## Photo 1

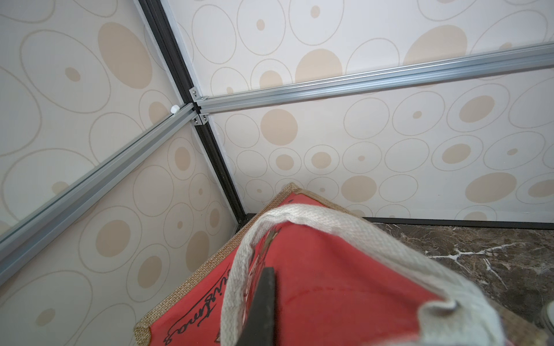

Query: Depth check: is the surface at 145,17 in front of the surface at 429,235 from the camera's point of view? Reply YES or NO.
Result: YES.
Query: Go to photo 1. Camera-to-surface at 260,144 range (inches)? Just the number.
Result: 23.0
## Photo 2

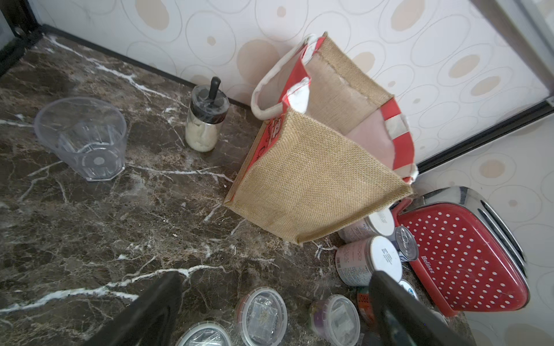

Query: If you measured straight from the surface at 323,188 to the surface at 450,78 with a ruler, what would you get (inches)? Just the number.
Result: 20.1
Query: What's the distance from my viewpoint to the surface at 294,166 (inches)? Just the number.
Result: 10.5
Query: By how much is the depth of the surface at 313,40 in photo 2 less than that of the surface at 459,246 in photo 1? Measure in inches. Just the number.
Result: 8.9
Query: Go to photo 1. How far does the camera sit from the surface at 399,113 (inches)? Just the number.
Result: 18.1
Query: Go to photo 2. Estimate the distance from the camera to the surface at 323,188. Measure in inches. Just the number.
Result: 10.8
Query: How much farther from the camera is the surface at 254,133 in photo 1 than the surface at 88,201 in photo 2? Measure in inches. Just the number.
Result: 11.2
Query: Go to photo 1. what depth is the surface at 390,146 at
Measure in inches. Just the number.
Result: 20.3
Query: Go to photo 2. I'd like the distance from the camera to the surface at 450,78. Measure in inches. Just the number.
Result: 19.7
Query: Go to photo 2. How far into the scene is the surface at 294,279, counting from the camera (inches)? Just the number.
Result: 14.8
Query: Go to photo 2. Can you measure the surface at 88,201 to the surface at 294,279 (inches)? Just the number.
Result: 14.2
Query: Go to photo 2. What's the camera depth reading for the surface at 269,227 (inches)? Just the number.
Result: 14.8
